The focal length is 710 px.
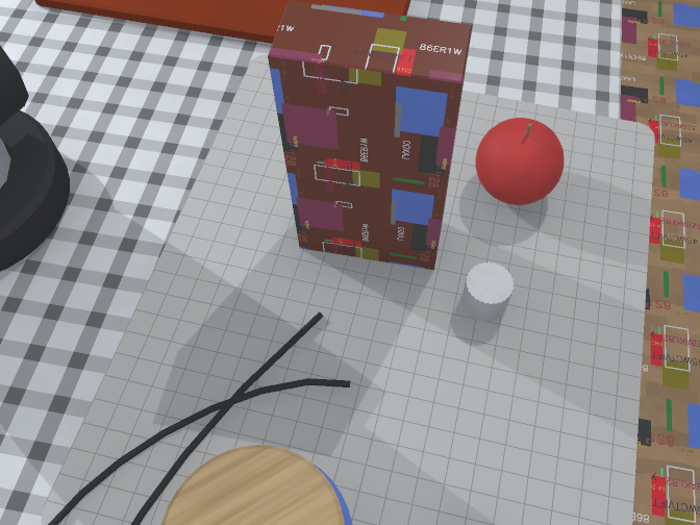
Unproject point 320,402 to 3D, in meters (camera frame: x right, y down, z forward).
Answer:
(-0.018, 0.086, 0.439)

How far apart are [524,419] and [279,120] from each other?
0.23 meters

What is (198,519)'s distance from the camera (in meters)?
0.28

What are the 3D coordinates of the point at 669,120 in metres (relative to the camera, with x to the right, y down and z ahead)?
(0.761, -0.339, 1.668)

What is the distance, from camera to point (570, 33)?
60.0 centimetres

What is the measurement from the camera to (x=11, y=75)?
43.2cm

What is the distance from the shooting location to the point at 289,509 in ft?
0.92

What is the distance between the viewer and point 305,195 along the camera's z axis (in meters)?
0.44

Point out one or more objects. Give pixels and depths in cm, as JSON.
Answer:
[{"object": "box", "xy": [368, 127], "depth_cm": 37.3}, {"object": "cap", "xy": [486, 292], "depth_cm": 44.6}]

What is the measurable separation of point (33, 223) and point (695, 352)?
4.155ft

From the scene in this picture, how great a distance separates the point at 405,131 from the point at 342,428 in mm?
182

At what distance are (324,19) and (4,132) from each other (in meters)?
0.28

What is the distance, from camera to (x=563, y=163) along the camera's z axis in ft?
1.57

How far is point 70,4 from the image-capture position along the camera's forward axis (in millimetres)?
617

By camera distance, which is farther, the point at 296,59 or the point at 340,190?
the point at 340,190

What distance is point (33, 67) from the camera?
59.3cm
